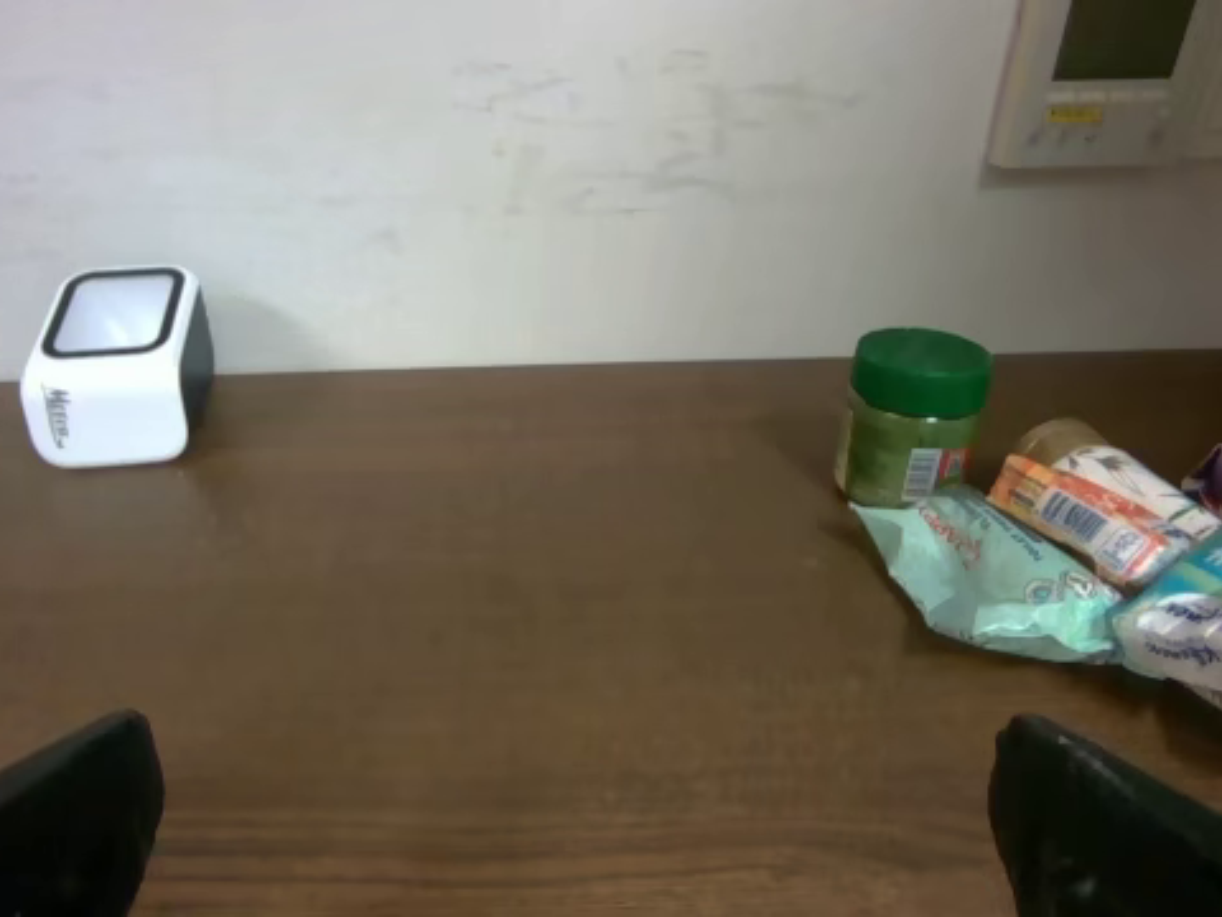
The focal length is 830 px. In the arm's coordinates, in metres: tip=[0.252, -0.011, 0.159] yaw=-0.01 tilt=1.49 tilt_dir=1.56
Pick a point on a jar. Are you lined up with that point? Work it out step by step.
Jar: pixel (910, 413)
Spot straight below the gripper: below the picture
Error right in the picture ≈ 0.167 m
Error up in the picture ≈ 0.302 m
Picture right, in the arm's axes = (cos(yaw), sin(yaw)) = (cos(-0.01), sin(-0.01)) = (1.000, -0.010)
Picture up, in the arm's axes = (-sin(yaw), cos(yaw)) = (0.010, 1.000)
Move = error right × picture right + error up × picture up = 0.167 × (1.000, -0.010) + 0.302 × (0.010, 1.000) = (0.170, 0.300) m
Goal = tip + move = (0.252, -0.011) + (0.170, 0.300) = (0.422, 0.289) m
Distance to move = √(0.170² + 0.300²) = 0.345 m
Lined up (within 0.02 m)? 0.345 ≥ 0.02, so no
